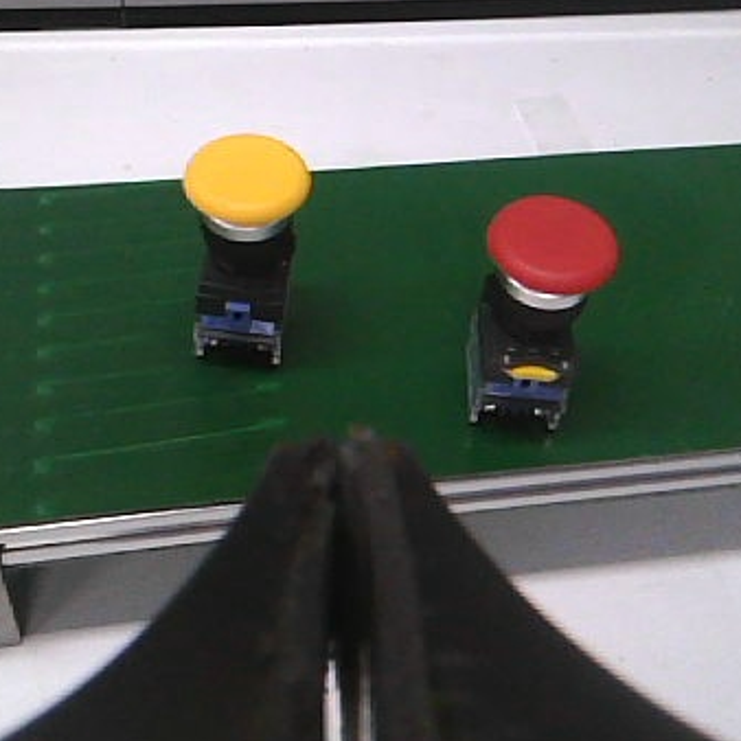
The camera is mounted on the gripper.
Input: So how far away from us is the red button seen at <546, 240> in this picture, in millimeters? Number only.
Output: 316
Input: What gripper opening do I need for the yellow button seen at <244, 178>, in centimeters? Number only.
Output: 3.7
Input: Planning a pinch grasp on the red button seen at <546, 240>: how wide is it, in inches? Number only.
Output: 1.5
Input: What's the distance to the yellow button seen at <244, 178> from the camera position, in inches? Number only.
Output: 12.6
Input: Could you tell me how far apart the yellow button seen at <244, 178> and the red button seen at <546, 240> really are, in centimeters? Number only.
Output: 9.1
